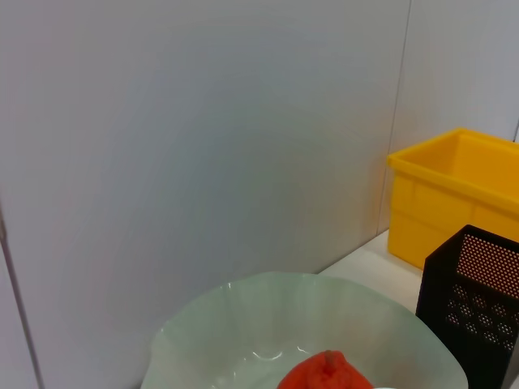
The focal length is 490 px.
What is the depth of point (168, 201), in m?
0.351
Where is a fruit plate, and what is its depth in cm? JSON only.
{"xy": [240, 335], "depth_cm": 40.6}
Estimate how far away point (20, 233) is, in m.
0.285
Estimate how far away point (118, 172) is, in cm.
31.5
